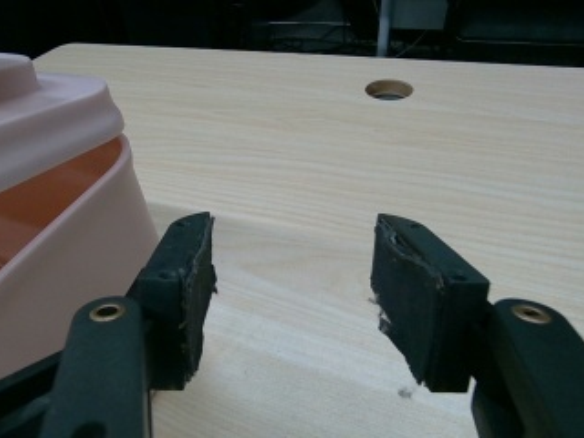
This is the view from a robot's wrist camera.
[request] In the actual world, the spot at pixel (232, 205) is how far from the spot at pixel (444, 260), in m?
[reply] around 0.244 meters
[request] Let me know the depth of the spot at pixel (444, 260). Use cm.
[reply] around 8.0 centimeters
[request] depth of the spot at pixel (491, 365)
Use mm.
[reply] around 70 millimeters
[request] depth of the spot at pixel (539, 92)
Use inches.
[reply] around 16.2 inches
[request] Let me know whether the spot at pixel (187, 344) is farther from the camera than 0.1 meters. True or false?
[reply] false
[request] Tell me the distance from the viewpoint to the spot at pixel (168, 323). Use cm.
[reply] around 7.2 centimeters
